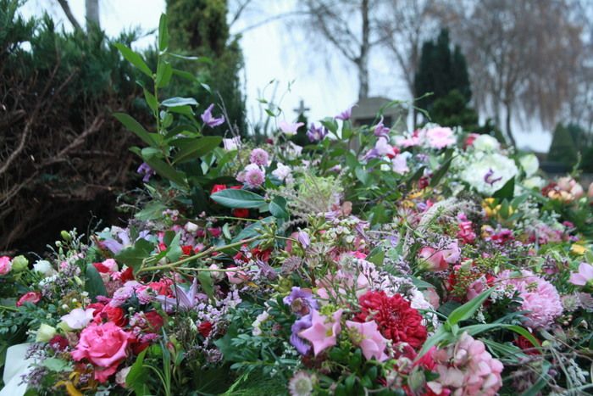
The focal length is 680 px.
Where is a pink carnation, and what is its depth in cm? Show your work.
Location: (535, 298)
Opposite edges: (507, 270), (554, 319)
Size in the image = sqrt((554 - 507)**2 + (319 - 270)**2) = 68 px
Real size ~ 9.4 cm
Distance = focal length * real size / size in the image = 680 * 9.4 / 68 = 94.0 cm
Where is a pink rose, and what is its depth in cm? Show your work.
Location: (102, 348)
Opposite edges: (95, 378), (114, 324)
Size in the image = sqrt((114 - 95)**2 + (378 - 324)**2) = 57 px
Real size ~ 7.2 cm
Distance = focal length * real size / size in the image = 680 * 7.2 / 57 = 85.9 cm
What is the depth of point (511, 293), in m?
0.938
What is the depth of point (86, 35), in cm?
156.2
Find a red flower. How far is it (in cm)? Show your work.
Location: (393, 317)
Opposite edges: (360, 297), (425, 338)
Size in the image = sqrt((425 - 360)**2 + (338 - 297)**2) = 77 px
Real size ~ 9.0 cm
Distance = focal length * real size / size in the image = 680 * 9.0 / 77 = 79.5 cm
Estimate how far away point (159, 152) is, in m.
1.147
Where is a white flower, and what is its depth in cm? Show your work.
Location: (489, 173)
Opposite edges: (462, 179), (516, 166)
Size in the image = sqrt((516 - 462)**2 + (179 - 166)**2) = 56 px
Real size ~ 13.9 cm
Distance = focal length * real size / size in the image = 680 * 13.9 / 56 = 168.8 cm
